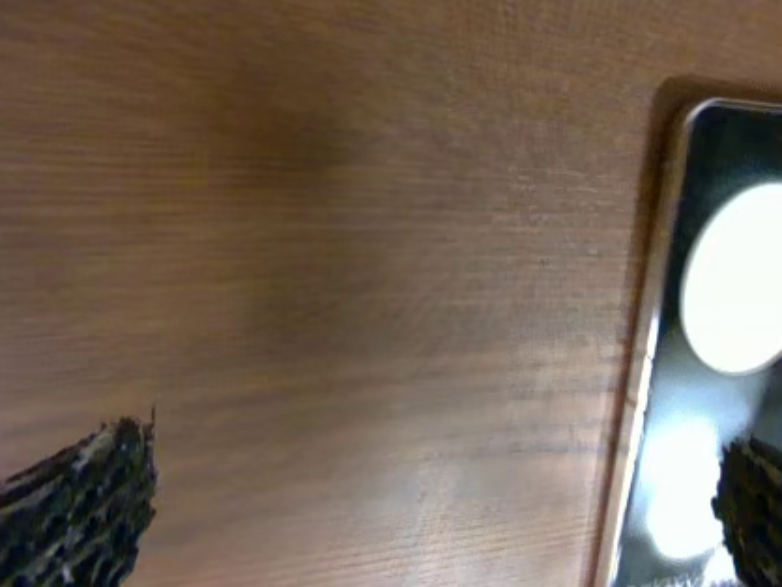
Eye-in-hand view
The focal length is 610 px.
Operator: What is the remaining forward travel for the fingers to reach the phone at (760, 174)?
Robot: approximately 86 millimeters
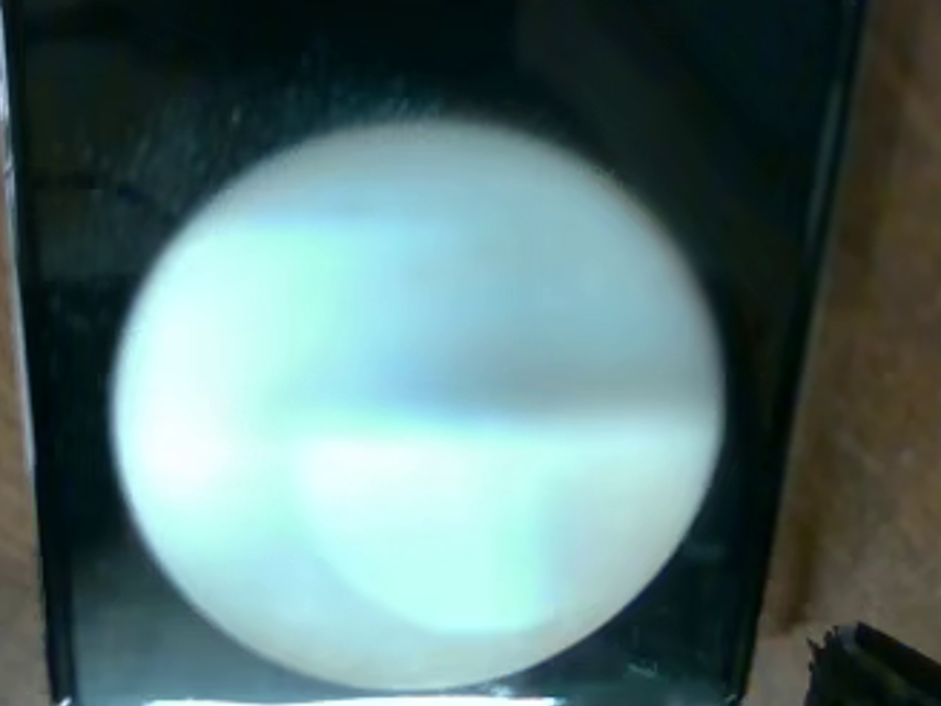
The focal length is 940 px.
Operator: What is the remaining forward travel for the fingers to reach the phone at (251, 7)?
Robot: approximately 11 millimeters
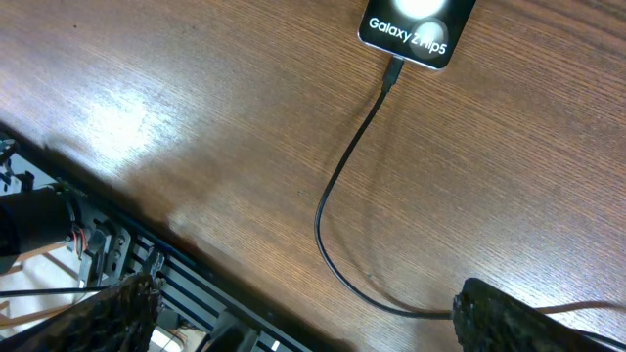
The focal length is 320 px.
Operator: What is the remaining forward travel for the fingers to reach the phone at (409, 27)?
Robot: approximately 189 millimeters
